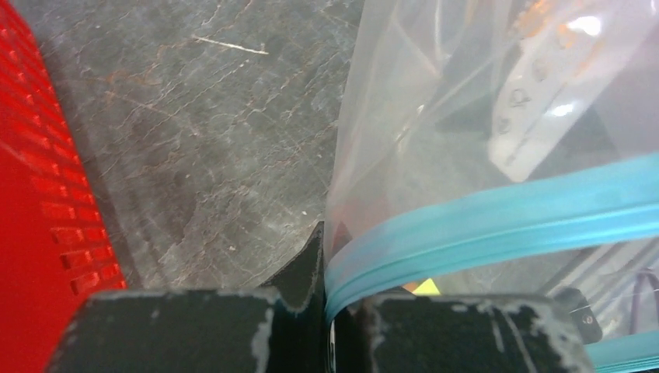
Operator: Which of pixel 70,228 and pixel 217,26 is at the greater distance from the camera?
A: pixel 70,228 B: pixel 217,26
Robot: B
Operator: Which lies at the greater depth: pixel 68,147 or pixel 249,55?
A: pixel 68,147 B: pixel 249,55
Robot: B
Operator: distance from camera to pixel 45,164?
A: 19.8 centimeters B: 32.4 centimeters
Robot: A
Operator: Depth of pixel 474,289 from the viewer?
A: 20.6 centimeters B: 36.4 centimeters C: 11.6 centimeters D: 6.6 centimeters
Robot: B
